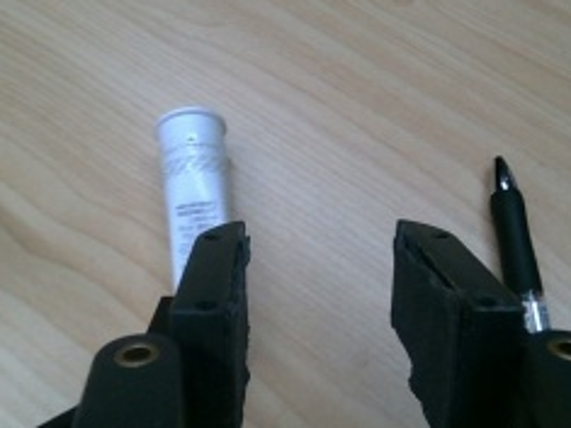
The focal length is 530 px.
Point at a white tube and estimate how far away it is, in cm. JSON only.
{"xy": [188, 127], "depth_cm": 18.2}
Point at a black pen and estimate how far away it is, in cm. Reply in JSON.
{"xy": [521, 278], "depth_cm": 17.7}
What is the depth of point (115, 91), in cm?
22.1
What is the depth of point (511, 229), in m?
0.184
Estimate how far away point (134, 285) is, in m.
0.185
